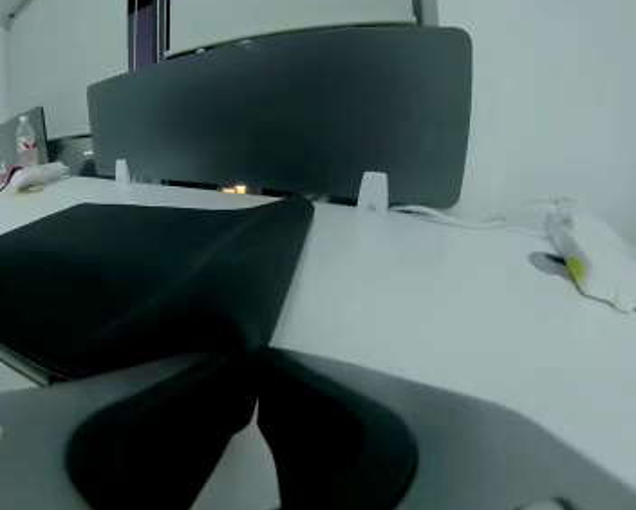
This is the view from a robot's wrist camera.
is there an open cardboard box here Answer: No
